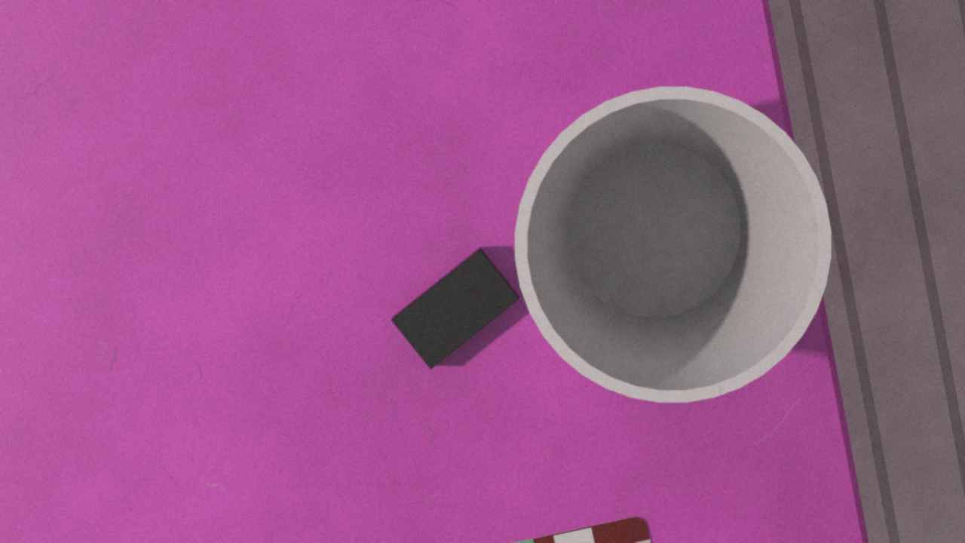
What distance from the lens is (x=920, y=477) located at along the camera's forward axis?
1.393 metres

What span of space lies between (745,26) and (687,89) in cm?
9.4

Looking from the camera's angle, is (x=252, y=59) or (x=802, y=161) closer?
(x=802, y=161)

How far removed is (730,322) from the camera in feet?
2.299

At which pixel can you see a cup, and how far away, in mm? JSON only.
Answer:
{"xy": [672, 244], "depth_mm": 736}

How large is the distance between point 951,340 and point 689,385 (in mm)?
757

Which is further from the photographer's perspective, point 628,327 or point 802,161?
point 628,327

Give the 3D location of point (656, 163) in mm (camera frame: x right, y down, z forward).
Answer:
(48, -30, 735)

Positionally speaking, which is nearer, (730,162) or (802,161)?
(802,161)

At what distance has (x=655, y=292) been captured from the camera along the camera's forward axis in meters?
0.737

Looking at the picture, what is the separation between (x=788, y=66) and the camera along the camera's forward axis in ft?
4.533

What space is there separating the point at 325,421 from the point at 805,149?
682 mm

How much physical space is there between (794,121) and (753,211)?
0.674 m

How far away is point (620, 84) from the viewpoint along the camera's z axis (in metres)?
0.738

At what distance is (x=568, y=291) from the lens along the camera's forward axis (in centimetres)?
70.4

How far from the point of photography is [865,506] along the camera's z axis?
4.574 ft

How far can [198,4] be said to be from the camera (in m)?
0.738

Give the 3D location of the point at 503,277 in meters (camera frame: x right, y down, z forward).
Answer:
(0.006, 0.002, 0.740)
